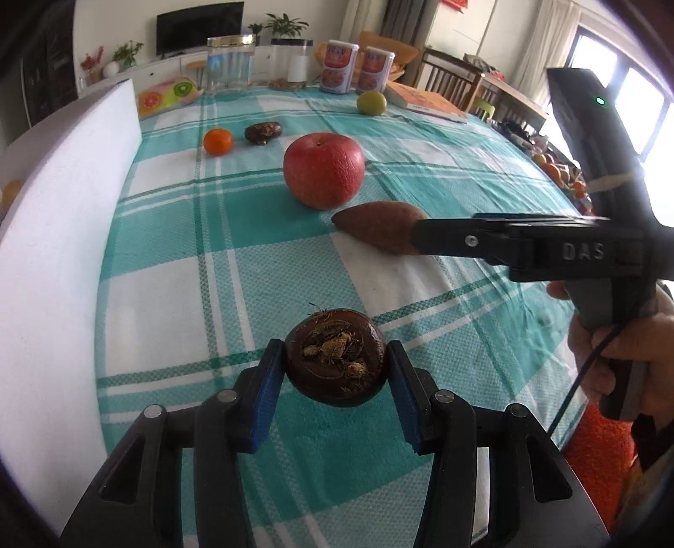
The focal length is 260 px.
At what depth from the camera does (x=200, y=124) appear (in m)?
0.28

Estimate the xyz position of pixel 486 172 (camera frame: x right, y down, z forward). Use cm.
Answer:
(25.6, -17.8, 35.5)

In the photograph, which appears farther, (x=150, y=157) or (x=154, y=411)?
(x=150, y=157)

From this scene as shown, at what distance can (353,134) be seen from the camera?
0.32 meters

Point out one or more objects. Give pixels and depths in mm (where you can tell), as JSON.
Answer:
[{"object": "fruit-print plate", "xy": [164, 97], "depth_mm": 291}, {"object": "green-yellow fruit", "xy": [372, 102], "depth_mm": 359}, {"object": "book", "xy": [426, 101], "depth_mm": 474}, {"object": "white foam board", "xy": [63, 211]}, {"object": "dark brown water chestnut", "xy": [336, 358]}, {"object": "red apple", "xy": [323, 170], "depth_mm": 174}]

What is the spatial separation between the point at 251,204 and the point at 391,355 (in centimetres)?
16.7

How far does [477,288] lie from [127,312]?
26.6 centimetres

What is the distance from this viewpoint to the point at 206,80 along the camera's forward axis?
13.06 inches

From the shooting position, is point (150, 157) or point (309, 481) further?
point (150, 157)

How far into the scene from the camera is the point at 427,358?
0.502 ft

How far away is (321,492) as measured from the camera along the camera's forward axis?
3.95 inches

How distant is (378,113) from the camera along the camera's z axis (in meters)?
0.38

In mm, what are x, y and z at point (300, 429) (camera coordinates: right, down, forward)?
(-17, 79, 119)

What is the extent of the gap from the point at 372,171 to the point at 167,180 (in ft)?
0.71

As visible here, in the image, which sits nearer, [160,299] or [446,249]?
[446,249]

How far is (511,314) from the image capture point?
18.8cm

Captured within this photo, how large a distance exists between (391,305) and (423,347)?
3.6 centimetres

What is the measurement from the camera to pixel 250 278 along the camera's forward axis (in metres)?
0.17
